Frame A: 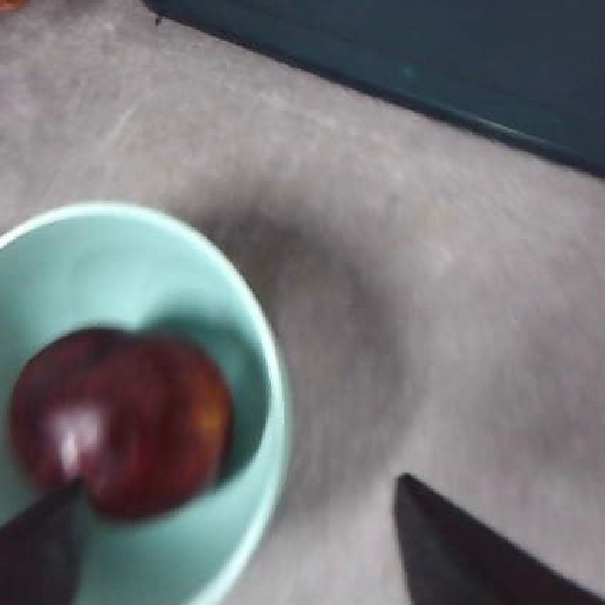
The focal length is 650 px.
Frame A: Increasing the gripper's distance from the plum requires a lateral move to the right.
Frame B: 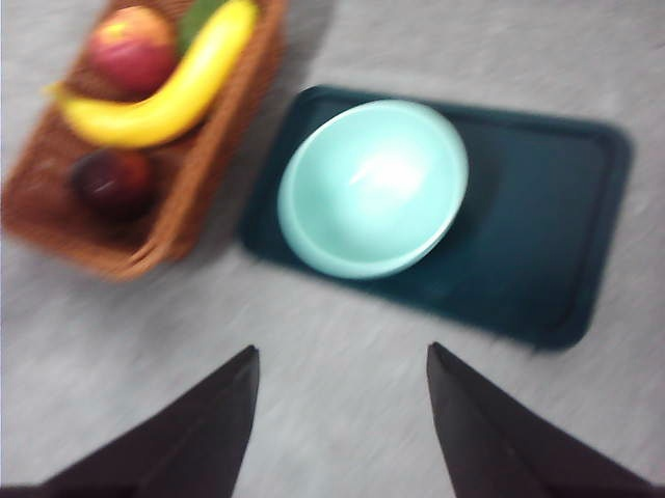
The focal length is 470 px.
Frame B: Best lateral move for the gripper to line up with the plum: left.
